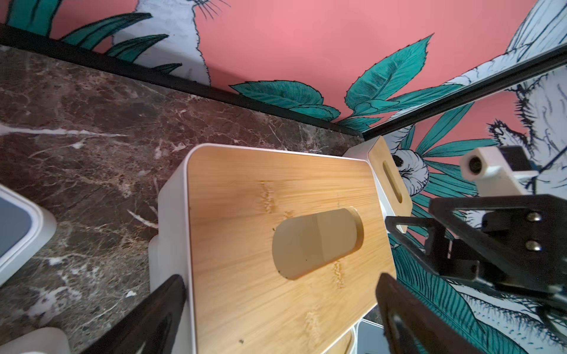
point x=236, y=328 depth value: 103 millimetres
point x=85, y=81 camera depth: 236 millimetres
point x=313, y=304 depth (from camera): 139 millimetres
viewer distance to point x=485, y=219: 180 millimetres
point x=451, y=324/point x=256, y=110 farther from lens: point x=451, y=324
